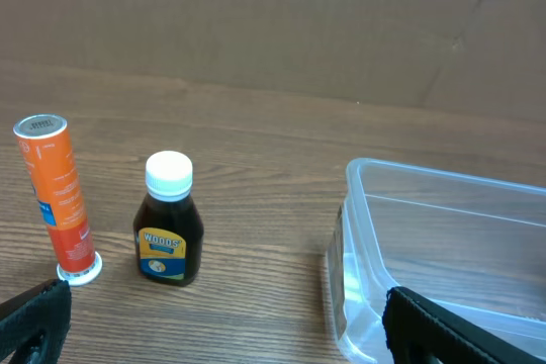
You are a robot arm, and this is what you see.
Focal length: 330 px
required jaw opening for the white cap at [168, 178]: 3 cm
